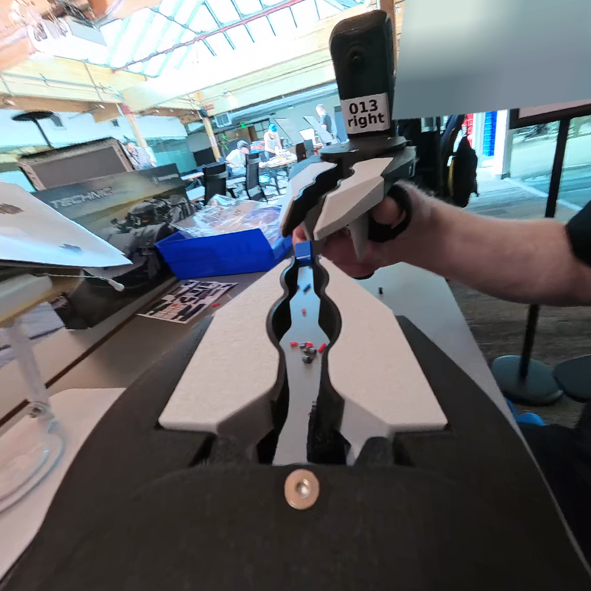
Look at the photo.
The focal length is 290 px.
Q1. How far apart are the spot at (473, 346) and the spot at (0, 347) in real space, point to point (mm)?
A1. approx. 3408 millimeters

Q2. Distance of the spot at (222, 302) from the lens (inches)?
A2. approx. 21.9 inches

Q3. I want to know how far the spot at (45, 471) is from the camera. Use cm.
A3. approx. 29.2 centimeters

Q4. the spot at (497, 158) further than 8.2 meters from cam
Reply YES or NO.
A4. NO

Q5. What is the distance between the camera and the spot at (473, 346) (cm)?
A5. approx. 31.0 centimeters

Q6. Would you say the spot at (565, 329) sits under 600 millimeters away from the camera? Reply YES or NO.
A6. NO

